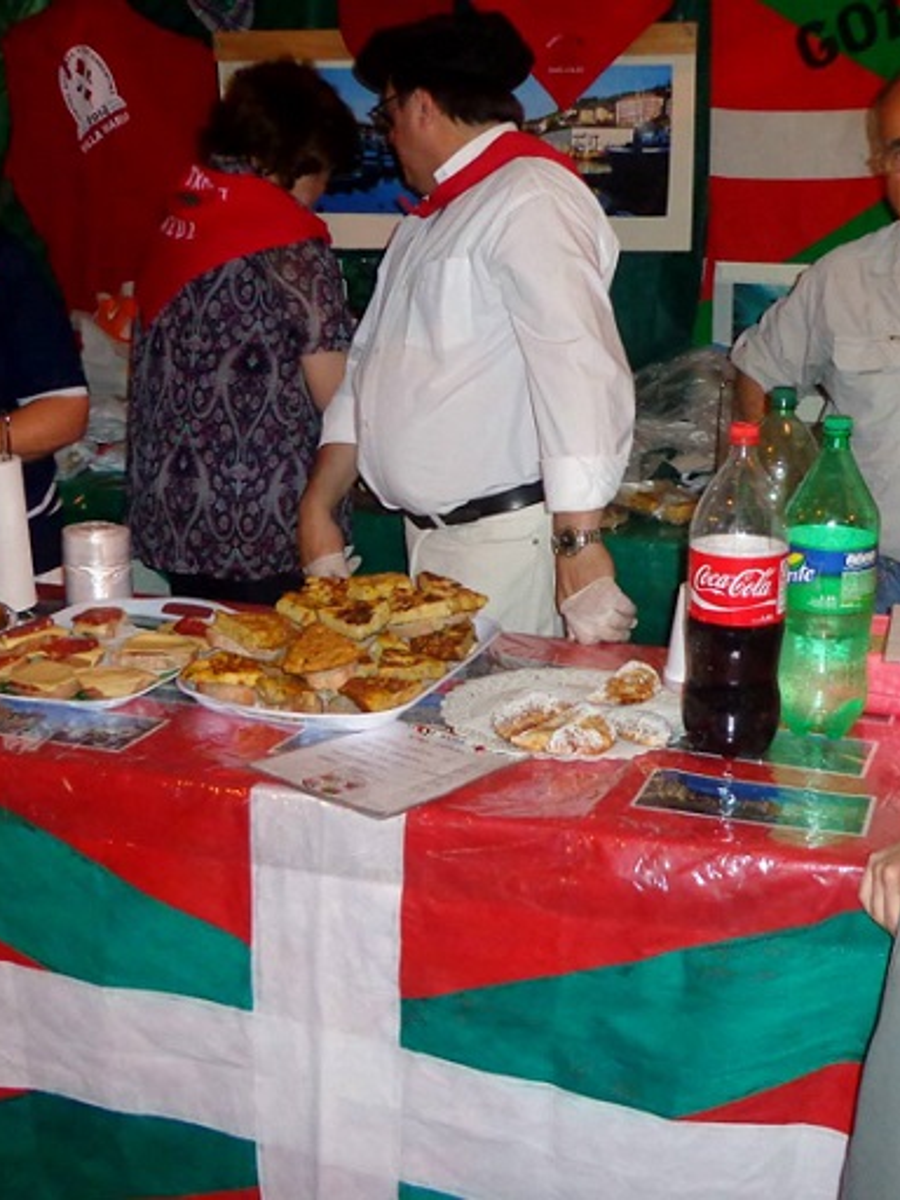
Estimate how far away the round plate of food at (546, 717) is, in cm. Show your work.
Edges: (443, 721), (681, 704)
Real span ≈ 31.3 cm
Apparent span = √((681 - 443)² + (721 - 704)²) = 239 px
Focal length ≈ 1330 px
Depth = focal length · real span / apparent span = 1330 · 31.3 / 239 = 174.2 cm
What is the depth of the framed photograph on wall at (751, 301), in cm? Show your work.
Edges: (713, 270), (806, 270)
Real span ≈ 26.4 cm
Apparent span = 806 - 713 = 93 px
Depth = focal length · real span / apparent span = 1330 · 26.4 / 93 = 377.5 cm
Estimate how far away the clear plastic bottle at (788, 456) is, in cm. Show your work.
Edges: (790, 386), (782, 511)
Real span ≈ 21.9 cm
Apparent span = √((790 - 782)² + (511 - 386)²) = 125 px
Depth = focal length · real span / apparent span = 1330 · 21.9 / 125 = 233.0 cm
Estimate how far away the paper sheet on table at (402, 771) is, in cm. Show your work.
Edges: (255, 766), (519, 756)
Real span ≈ 32.4 cm
Apparent span = √((519 - 255)² + (766 - 756)²) = 264 px
Depth = focal length · real span / apparent span = 1330 · 32.4 / 264 = 163.2 cm
